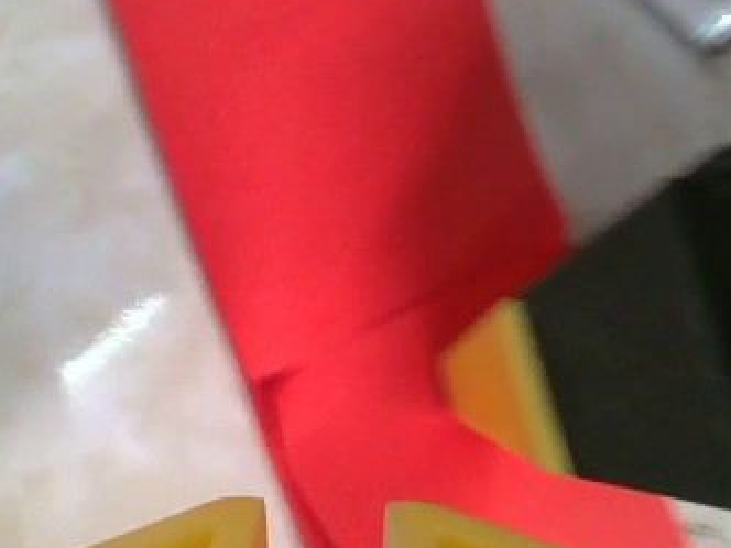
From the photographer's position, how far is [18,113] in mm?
176

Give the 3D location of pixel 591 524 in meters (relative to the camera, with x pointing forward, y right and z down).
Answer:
(0.217, 0.055, 0.061)

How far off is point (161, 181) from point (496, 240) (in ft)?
0.275

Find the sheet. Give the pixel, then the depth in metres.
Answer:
(315, 111), 0.203 metres

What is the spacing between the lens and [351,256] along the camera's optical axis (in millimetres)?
201

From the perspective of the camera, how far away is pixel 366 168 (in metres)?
0.206

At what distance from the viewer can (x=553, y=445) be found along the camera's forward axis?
0.167m

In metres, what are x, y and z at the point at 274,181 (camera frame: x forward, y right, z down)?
(0.196, -0.021, -0.021)

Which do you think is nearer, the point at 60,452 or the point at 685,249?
the point at 685,249

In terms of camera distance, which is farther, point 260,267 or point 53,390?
point 260,267

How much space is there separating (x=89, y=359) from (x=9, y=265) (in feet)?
0.082

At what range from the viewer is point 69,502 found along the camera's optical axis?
0.171 metres

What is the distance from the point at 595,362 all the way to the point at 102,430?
0.318 feet

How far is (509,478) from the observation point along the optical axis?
0.210 meters

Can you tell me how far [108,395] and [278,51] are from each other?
8.7 cm

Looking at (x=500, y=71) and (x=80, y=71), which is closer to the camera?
(x=80, y=71)

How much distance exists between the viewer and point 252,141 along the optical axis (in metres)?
0.196

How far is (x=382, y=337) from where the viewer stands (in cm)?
20.1
